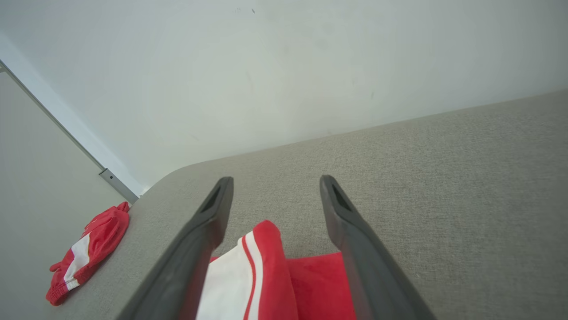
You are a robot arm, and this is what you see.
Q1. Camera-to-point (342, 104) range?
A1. ~508 mm

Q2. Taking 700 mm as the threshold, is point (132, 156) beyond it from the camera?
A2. Yes

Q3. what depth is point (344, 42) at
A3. ~426 mm

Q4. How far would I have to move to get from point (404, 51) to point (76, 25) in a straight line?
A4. ~891 mm

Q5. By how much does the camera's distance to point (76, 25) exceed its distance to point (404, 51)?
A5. ~216 mm

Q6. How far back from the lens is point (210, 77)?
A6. ~581 mm

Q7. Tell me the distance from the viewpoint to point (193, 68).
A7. ~581 mm

